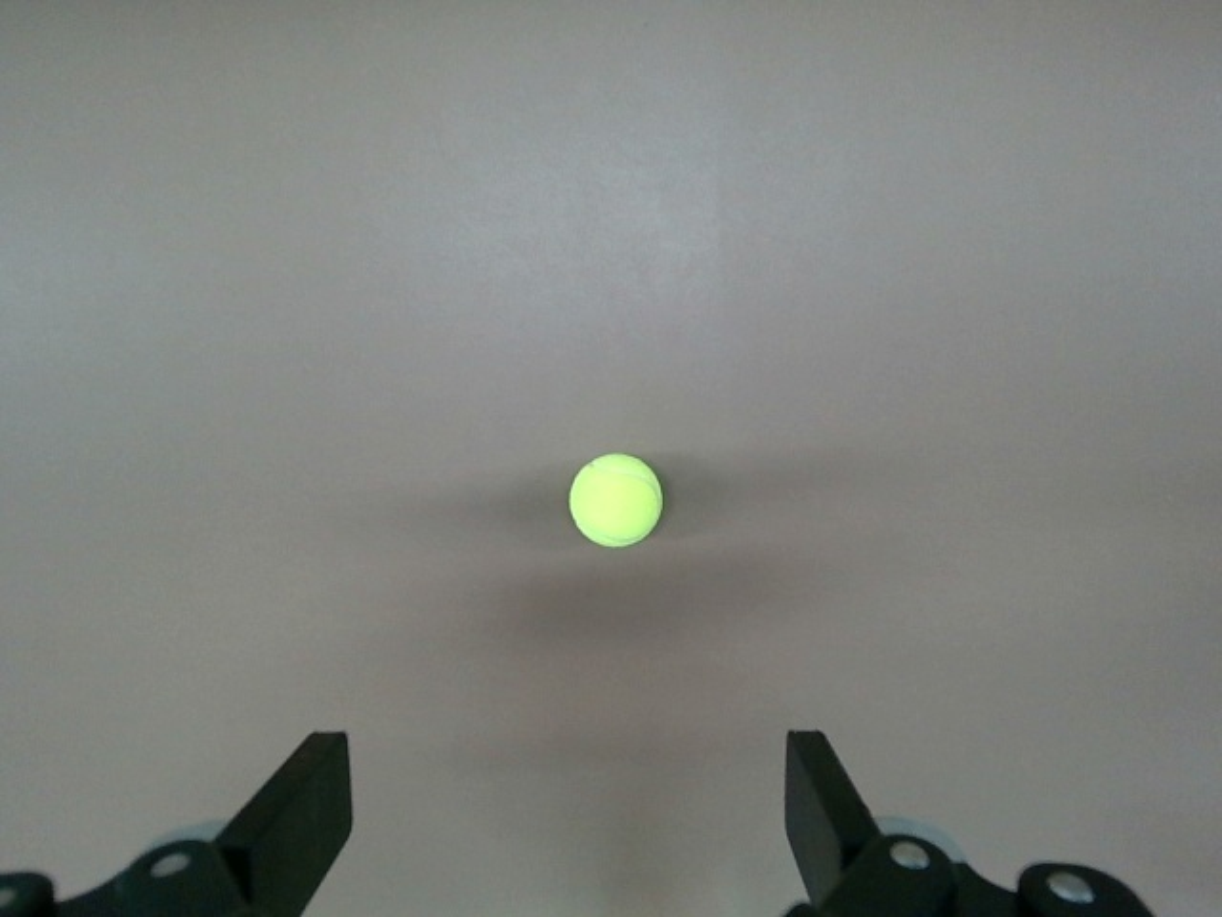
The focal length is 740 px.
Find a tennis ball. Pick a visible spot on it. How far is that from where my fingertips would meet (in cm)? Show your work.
Where the fingertips would meet: pixel (570, 746), depth ≈ 16.4 cm
Tennis ball: pixel (617, 491), depth ≈ 48.0 cm
Forward = object depth − fingertip depth = 48.0 − 16.4 = 31.6 cm
Right of the fingertips ≈ 1.1 cm
Down from the fingertips ≈ -4.6 cm
Total distance = √(forward² + right² + down²) = √(31.6² + 1.1² + (-4.6)²) = 32.0 cm
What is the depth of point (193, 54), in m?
0.511
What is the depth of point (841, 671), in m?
0.584
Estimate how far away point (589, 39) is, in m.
0.503
